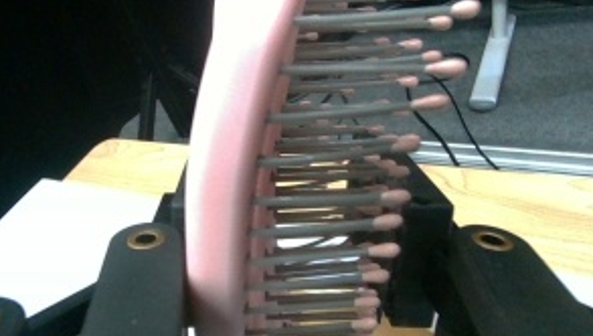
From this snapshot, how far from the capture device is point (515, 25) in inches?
61.15

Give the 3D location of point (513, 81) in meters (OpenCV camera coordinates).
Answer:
(0.629, -0.254, 1.349)

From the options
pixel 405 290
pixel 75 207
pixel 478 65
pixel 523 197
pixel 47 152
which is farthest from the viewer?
pixel 478 65

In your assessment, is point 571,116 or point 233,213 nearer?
point 233,213

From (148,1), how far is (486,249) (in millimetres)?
1427

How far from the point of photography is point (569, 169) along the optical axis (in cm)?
107.9

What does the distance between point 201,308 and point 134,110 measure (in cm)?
155.0

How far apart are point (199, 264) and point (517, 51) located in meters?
1.600

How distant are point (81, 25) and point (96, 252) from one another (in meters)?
1.089

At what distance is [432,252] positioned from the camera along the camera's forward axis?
3.13 inches

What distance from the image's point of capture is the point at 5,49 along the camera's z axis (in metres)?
1.031

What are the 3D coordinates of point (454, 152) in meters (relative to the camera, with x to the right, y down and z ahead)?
(0.409, -0.042, 1.203)

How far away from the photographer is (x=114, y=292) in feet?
0.192

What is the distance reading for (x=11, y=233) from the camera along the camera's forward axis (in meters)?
0.428

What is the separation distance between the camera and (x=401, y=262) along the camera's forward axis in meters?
0.080

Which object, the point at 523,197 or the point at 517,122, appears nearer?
the point at 523,197

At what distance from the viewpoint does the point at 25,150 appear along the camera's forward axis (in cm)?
112.5

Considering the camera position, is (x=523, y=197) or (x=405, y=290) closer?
(x=405, y=290)

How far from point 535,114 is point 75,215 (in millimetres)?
1189

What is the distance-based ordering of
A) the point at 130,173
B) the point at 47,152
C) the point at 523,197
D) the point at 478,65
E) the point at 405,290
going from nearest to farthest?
the point at 405,290 → the point at 523,197 → the point at 130,173 → the point at 47,152 → the point at 478,65

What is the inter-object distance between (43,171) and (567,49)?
158.6 centimetres

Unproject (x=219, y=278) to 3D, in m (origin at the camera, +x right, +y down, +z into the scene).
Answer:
(-0.012, 0.016, 0.065)

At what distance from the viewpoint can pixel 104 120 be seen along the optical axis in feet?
4.504
